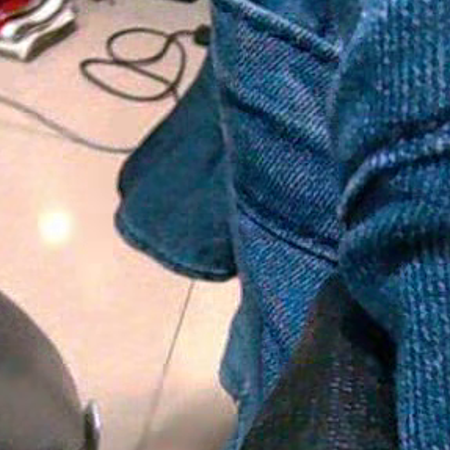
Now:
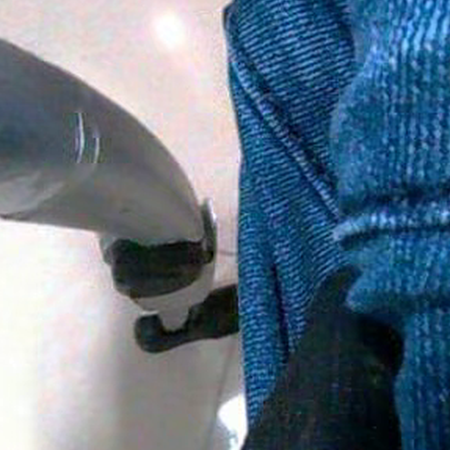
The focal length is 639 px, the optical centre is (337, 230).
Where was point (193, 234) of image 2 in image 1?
[72, 443]
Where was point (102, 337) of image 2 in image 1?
out of view
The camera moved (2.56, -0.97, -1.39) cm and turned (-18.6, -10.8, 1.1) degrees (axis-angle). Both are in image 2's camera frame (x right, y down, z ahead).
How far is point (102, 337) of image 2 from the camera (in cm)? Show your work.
In image 1: out of view, so can't triangulate
Depth ≈ 83.0 cm
